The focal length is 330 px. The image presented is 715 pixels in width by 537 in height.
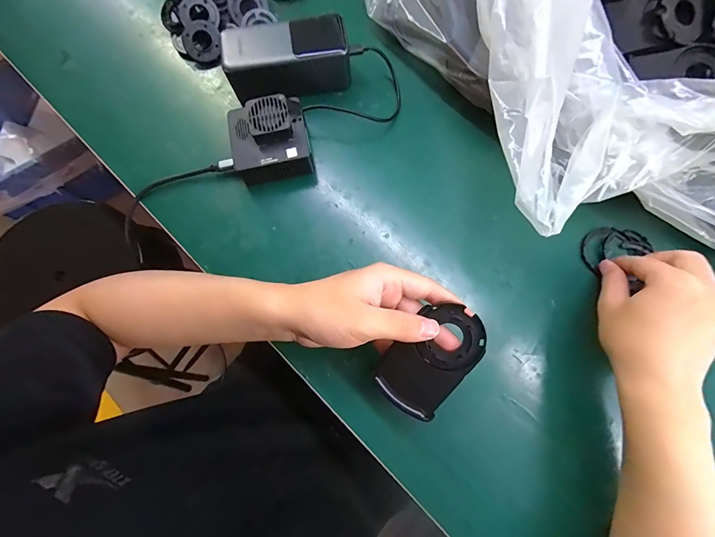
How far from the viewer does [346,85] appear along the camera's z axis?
0.38 m

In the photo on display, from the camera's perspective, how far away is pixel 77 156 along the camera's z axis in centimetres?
108.9

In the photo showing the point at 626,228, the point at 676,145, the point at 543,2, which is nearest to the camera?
the point at 543,2

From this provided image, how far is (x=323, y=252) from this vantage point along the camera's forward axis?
34.0cm

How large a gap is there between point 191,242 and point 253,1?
11.72 inches

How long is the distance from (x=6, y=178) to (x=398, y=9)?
50.64 inches

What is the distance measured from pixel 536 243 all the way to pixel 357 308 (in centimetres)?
21.6

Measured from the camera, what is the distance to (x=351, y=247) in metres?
0.34

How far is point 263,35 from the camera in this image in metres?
0.34

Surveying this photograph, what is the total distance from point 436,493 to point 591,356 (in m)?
0.19

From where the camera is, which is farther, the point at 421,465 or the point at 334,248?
the point at 334,248

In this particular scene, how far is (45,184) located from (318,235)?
1.26 metres

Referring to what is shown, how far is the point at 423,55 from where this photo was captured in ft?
1.17

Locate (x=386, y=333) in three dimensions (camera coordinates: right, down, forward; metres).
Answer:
(0.020, 0.045, 0.227)

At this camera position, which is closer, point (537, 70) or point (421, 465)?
point (537, 70)

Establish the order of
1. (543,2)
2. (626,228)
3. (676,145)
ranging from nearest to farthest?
(543,2) < (676,145) < (626,228)

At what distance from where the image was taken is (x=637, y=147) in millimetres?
267

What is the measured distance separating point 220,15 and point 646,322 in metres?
0.54

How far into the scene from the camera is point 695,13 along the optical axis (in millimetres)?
313

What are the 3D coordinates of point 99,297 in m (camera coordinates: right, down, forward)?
(-0.242, 0.027, 0.310)

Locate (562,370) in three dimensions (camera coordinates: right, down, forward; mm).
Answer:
(190, 95, 306)

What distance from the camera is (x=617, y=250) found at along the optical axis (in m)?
0.33

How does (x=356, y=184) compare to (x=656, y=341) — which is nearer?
(x=656, y=341)
